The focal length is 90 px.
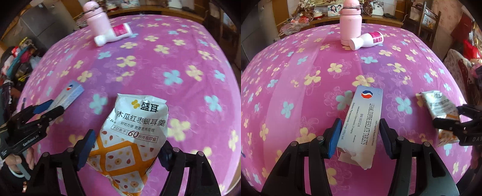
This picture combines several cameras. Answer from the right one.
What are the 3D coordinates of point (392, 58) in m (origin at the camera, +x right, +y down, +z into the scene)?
(0.096, -0.118, 0.246)

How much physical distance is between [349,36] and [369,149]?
28.7cm

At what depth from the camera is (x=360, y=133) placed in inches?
4.15

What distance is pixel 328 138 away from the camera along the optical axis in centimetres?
7.7

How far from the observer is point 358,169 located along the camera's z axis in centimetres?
10.7

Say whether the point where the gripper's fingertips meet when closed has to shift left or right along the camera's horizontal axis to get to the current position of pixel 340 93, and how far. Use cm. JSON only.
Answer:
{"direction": "left", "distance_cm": 3.7}

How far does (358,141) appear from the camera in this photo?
10.0 cm

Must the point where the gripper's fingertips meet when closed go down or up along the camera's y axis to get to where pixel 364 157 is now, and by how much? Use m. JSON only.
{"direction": "down", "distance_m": 0.033}

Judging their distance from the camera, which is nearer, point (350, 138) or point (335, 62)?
point (350, 138)

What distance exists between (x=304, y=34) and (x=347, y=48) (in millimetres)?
392

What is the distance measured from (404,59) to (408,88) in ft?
0.405

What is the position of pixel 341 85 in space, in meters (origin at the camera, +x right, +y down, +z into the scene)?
(-0.039, -0.025, 0.183)

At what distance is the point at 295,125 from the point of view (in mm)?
134

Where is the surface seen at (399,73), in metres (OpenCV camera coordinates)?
(0.098, -0.062, 0.213)

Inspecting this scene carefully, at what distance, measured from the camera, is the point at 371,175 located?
0.102 meters

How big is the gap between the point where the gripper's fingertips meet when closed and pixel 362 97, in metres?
0.038

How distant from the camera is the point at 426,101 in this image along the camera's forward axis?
15.3 centimetres

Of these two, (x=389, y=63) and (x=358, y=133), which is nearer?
(x=358, y=133)

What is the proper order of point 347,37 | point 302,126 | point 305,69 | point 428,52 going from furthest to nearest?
1. point 428,52
2. point 347,37
3. point 305,69
4. point 302,126

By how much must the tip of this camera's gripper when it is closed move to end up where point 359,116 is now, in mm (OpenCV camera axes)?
(0, -12, -11)

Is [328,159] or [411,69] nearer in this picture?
[328,159]

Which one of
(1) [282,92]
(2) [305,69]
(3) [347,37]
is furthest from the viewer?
(3) [347,37]

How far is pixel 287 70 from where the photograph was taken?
0.209 meters

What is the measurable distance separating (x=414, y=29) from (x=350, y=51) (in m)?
1.324

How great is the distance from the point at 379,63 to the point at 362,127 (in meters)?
0.178

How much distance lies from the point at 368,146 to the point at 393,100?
106 millimetres

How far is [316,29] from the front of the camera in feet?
1.330
